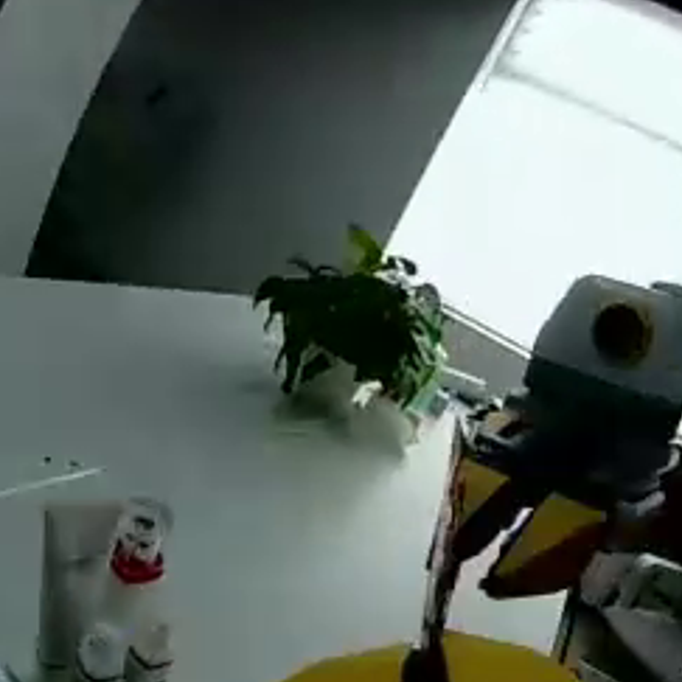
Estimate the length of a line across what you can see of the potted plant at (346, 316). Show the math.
Actual size ≈ 32.3 cm
Edges: (319, 266), (396, 406)
Apparent size = sqrt((396 - 319)^2 + (406 - 266)^2) = 160 px
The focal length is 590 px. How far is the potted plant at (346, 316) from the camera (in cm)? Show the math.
Distance = focal length * actual size / apparent size = 590 * 32.3 / 160 = 119.1 cm
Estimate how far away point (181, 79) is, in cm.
301.6
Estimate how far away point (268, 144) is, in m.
2.856
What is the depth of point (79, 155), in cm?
326.6
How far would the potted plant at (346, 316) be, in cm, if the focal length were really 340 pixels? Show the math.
Distance = focal length * actual size / apparent size = 340 * 32.3 / 160 = 68.6 cm
